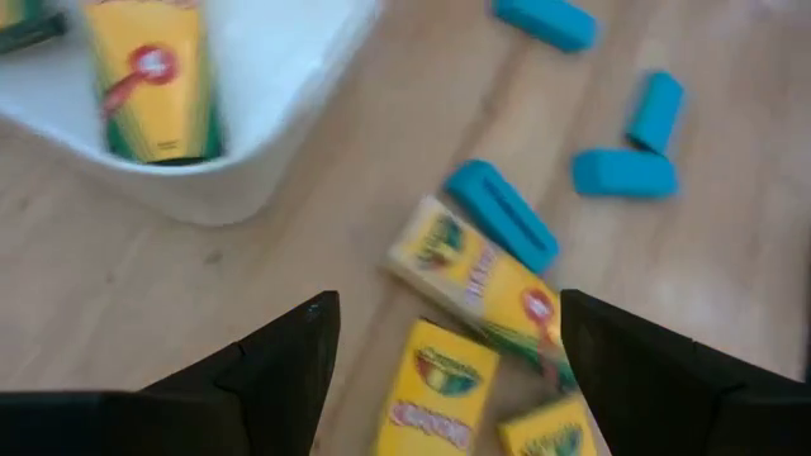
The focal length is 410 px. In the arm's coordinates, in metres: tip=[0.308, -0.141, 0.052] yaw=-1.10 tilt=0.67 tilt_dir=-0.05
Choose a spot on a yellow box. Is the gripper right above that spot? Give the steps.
Yellow box: pixel (435, 404)
Spot straight below the gripper: (385, 311)
Offset right in the picture: about 0.015 m
Offset up in the picture: about -0.034 m
Picture right, in the arm's axes = (cos(yaw), sin(yaw)) = (cos(-1.10), sin(-1.10)) = (0.454, -0.891)
Picture up, in the arm's axes = (-sin(yaw), cos(yaw)) = (0.891, 0.454)
Move = offset right * picture right + offset up * picture up = 0.015 * (0.454, -0.891) + (-0.034) * (0.891, 0.454) = (-0.023, -0.029) m
New position = tip + move = (0.308, -0.141) + (-0.023, -0.029) = (0.285, -0.170) m
Length of the move = sqrt((-0.023)^2 + (-0.029)^2) = 0.037 m
Lined up (within 0.02 m)? 0.037 >= 0.02, so no
